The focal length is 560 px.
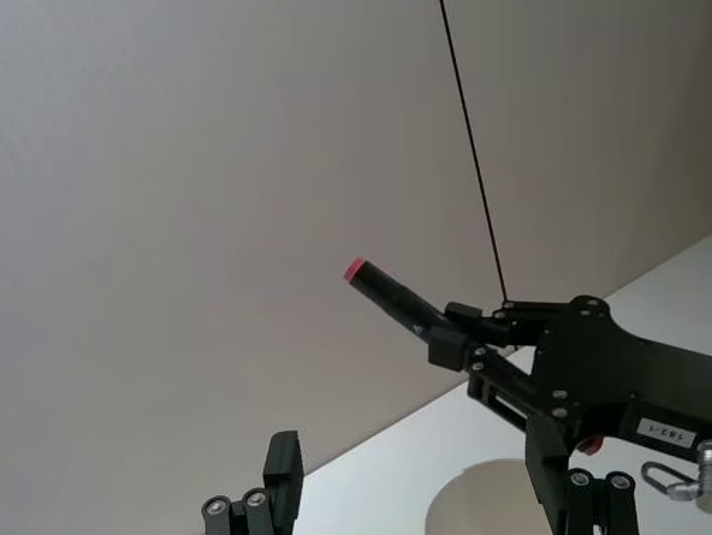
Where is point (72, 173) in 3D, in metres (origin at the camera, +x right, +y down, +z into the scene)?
(-0.208, -0.070, 0.421)

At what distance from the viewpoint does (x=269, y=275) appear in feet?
1.634

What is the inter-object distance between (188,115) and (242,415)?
0.866 ft

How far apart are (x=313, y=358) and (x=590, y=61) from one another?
1.450 ft

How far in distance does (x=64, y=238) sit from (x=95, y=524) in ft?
0.782

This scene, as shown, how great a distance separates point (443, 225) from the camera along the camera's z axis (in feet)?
1.848

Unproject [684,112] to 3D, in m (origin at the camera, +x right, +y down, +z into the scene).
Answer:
(0.418, -0.197, 0.678)

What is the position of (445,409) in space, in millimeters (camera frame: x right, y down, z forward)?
(92, 146, 572)

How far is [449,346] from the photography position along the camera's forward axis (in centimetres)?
23.2

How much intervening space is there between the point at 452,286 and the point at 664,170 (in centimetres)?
34.2

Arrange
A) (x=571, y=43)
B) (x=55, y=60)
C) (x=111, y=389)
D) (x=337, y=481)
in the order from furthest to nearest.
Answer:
(x=571, y=43) → (x=337, y=481) → (x=111, y=389) → (x=55, y=60)

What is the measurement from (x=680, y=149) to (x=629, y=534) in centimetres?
68.9

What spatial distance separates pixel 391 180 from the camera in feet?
1.738

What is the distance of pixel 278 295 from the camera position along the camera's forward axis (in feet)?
1.656

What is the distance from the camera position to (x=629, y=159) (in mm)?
654

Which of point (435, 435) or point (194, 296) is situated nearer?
point (194, 296)

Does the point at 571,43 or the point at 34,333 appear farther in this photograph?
the point at 571,43

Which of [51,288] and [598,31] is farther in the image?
[598,31]

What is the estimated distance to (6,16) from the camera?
386mm

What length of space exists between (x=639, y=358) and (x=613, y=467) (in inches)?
10.42

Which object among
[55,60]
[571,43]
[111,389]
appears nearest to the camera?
[55,60]

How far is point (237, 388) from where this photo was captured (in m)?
0.505

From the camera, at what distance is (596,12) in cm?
59.0
